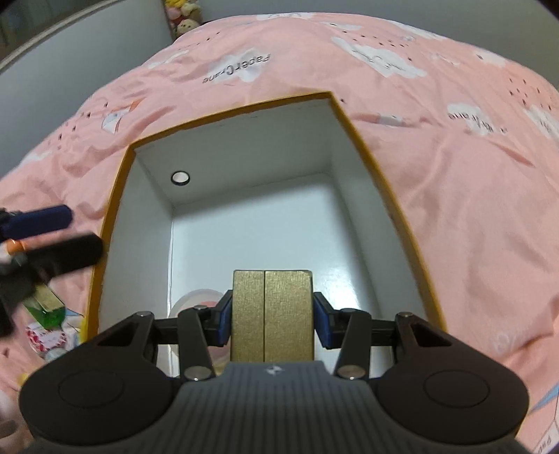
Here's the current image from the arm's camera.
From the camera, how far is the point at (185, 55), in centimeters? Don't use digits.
fifty-six centimetres
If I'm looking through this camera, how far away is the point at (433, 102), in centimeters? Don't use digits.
forty-two centimetres
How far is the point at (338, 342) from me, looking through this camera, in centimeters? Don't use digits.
ten centimetres
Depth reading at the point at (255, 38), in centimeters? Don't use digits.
fifty centimetres
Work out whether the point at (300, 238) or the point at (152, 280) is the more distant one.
the point at (300, 238)
